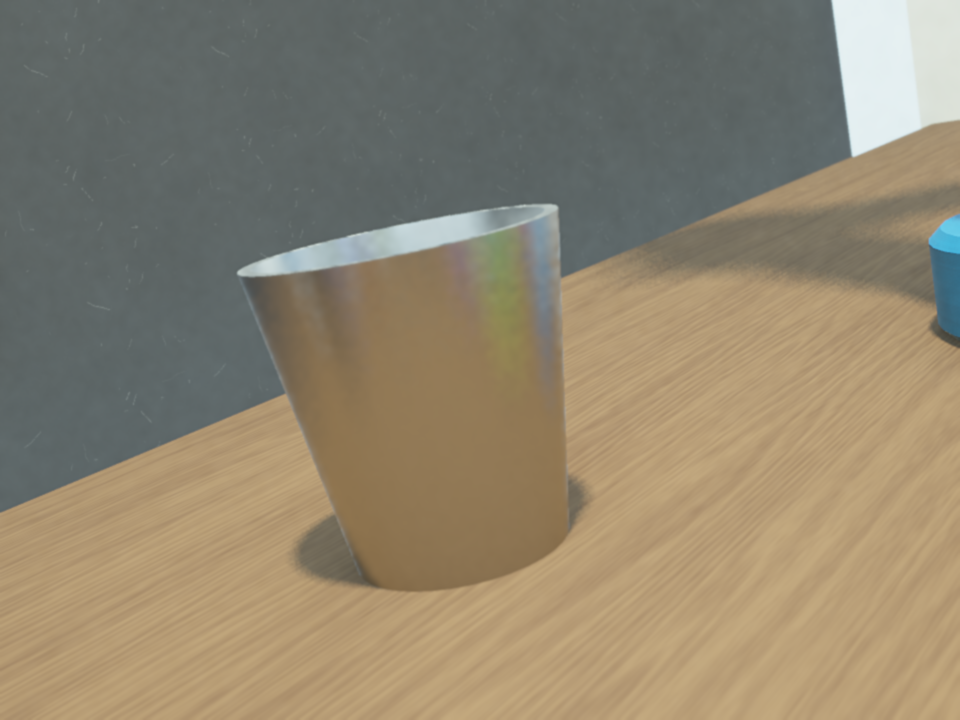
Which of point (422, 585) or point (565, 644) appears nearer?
point (565, 644)

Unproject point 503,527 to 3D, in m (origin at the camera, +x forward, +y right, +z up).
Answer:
(0.254, 0.005, -0.037)

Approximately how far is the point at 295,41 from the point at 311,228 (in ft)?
0.34

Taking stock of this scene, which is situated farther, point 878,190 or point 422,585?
point 878,190

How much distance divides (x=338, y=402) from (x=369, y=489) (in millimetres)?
21

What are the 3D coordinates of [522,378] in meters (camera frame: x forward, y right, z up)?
(0.249, 0.009, -0.004)

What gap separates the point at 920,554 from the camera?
227 mm

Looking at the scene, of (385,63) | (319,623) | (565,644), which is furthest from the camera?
(385,63)

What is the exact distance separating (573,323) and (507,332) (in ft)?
0.94

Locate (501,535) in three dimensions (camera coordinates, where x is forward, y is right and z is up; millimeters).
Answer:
(255, 5, -38)

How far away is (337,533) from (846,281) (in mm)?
285

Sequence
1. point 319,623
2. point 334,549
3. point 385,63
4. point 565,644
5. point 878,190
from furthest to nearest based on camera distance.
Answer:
1. point 878,190
2. point 385,63
3. point 334,549
4. point 319,623
5. point 565,644

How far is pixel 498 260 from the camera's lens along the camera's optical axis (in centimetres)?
23.8

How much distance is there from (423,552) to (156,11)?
40.7cm

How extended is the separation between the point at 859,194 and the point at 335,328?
61.2cm

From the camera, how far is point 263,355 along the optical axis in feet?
2.02

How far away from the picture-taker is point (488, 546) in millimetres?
254

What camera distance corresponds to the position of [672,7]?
0.97 m

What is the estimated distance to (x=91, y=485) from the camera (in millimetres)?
412

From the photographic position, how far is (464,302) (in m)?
0.24

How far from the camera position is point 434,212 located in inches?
28.64

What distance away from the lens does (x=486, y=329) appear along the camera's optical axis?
240 mm

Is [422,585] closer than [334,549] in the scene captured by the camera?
Yes
